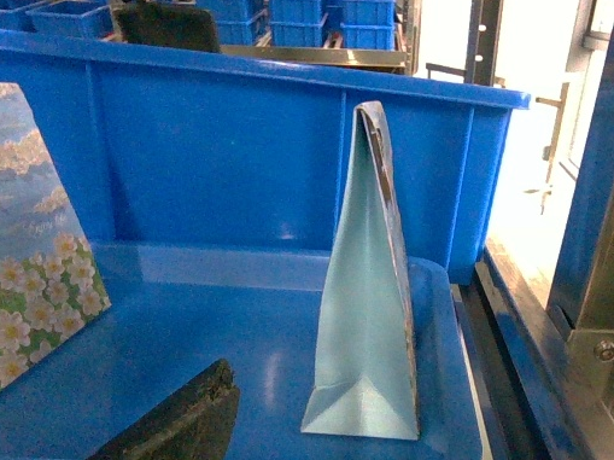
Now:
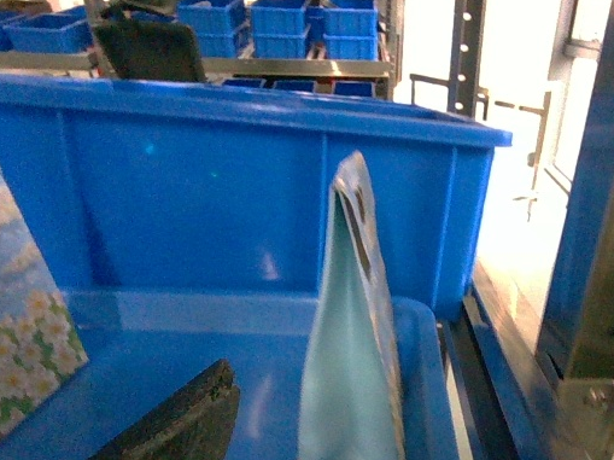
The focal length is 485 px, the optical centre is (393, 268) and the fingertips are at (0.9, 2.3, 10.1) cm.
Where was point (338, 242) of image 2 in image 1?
[359, 168]
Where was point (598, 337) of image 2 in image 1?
[609, 289]
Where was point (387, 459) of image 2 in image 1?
[401, 388]
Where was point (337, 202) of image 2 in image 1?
[359, 123]
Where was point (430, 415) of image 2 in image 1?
[441, 358]
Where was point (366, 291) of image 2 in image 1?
[385, 218]
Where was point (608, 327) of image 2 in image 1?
out of view
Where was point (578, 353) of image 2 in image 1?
[589, 303]
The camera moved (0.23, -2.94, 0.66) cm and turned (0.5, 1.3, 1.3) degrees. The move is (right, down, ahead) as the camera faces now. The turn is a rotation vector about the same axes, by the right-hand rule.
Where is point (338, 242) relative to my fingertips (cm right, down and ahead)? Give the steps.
Match in image 1: (359, 168)
Lens distortion: small
With the camera's turn undone = (359, 168) rotated by (-0.5, -1.3, -1.3) degrees = (346, 173)
Shift in y = 173 - 242 = -69 px
Pixels from centre = 173 - 268 = -95 px
Depth = (focal length * move down - pixels from centre * move ahead) / shift = (485 * (-2.94) - (-95) * 0.66) / (-69) = (-1425.9 - (-62.7)) / (-69) = -1363.2 / (-69) = 19.8 cm
Right of the camera = (x - centre x) * depth / focal length = (338 - 393) * 19.8 / 485 = -2.2 cm
Down from the camera = (y - centre y) * depth / focal length = (242 - 268) * 19.8 / 485 = -1.1 cm
From the fingertips = (right, down, depth) - fingertips = (-2.2, -1.1, 19.8) - (0.9, 2.3, 10.1) = (-3.1, -3.4, 9.7) cm
Is that point where the fingertips would close? no
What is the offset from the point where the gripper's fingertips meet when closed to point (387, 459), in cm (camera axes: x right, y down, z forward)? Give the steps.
Match in image 1: (401, 388)
Lens distortion: small
With the camera's turn undone = (401, 388) rotated by (-0.5, -1.3, -1.3) degrees = (393, 392)
Shift in y = 392 - 459 = -67 px
Pixels from centre = 392 - 268 = 124 px
Depth = (focal length * move down - pixels from centre * move ahead) / shift = (485 * (-2.94) - 124 * 0.66) / (-67) = (-1425.9 - 81.84) / (-67) = -1507.74 / (-67) = 22.5 cm
Right of the camera = (x - centre x) * depth / focal length = (387 - 393) * 22.5 / 485 = -0.3 cm
Down from the camera = (y - centre y) * depth / focal length = (459 - 268) * 22.5 / 485 = 8.9 cm
From the fingertips = (right, down, depth) - fingertips = (-0.3, 8.9, 22.5) - (0.9, 2.3, 10.1) = (-1.2, 6.6, 12.4) cm
Is that point where the fingertips would close? no
